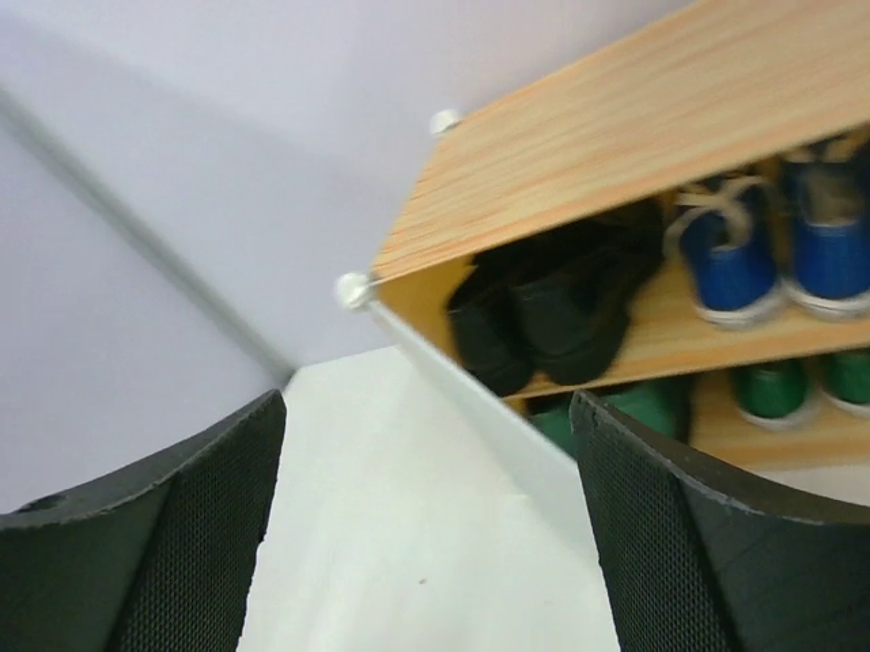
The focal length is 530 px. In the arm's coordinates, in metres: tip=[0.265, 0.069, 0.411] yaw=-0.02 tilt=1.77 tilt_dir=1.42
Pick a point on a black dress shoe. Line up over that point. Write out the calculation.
Black dress shoe: at (572, 295)
Spot straight below the gripper: (555, 546)
Offset right in the picture ≈ 0.031 m
Offset up in the picture ≈ 0.249 m
Picture right, in the arm's axes = (cos(yaw), sin(yaw)) = (cos(-0.02), sin(-0.02)) = (1.000, -0.020)
Picture up, in the arm's axes = (-sin(yaw), cos(yaw)) = (0.020, 1.000)
Move = offset right × picture right + offset up × picture up = 0.031 × (1.000, -0.020) + 0.249 × (0.020, 1.000) = (0.036, 0.248) m
New position = tip + move = (0.265, 0.069) + (0.036, 0.248) = (0.301, 0.317) m
Length of the move = √(0.036² + 0.248²) = 0.251 m
Lined up to begin with (within 0.02 m)? 0.251 ≥ 0.02, so no
